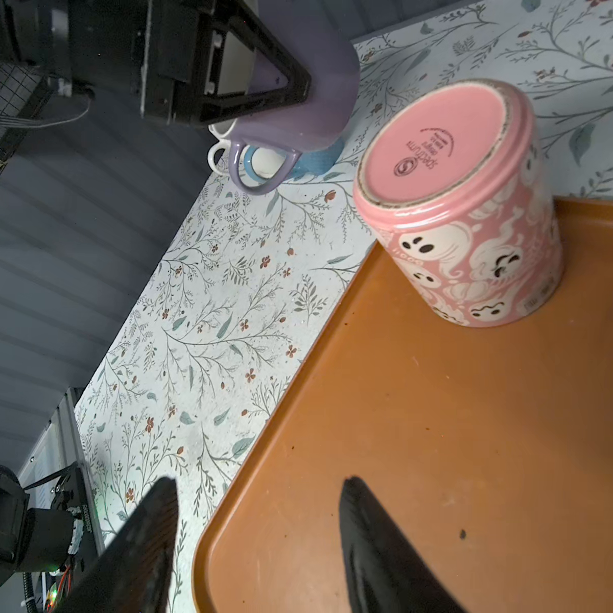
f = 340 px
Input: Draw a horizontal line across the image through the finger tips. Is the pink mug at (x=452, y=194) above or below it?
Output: above
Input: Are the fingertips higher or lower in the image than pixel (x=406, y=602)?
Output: higher
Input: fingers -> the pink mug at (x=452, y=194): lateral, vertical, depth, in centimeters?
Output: right 8.7 centimetres, up 5.8 centimetres, forward 9.1 centimetres
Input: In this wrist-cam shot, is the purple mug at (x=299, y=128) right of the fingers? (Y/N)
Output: Y
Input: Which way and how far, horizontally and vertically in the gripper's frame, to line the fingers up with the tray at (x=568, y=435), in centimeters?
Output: right 16.4 centimetres, down 5.4 centimetres
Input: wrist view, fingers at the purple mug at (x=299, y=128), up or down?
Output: up
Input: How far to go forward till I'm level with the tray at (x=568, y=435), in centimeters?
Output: 6.7 centimetres
